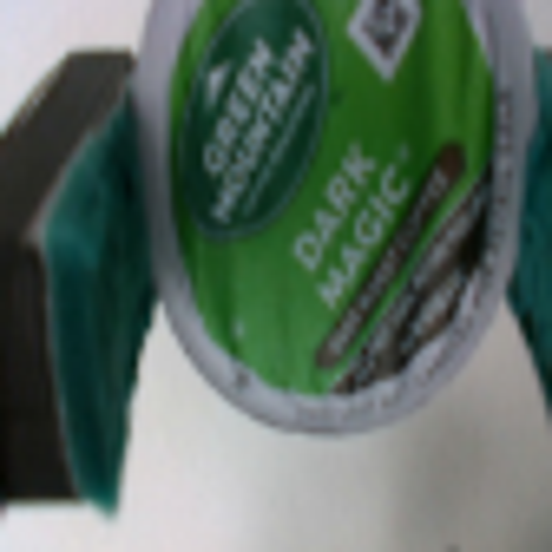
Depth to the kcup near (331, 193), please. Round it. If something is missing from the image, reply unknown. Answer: 8 centimeters
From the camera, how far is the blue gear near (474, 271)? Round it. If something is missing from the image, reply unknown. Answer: unknown
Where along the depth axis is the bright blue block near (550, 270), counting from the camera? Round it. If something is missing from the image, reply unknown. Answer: unknown
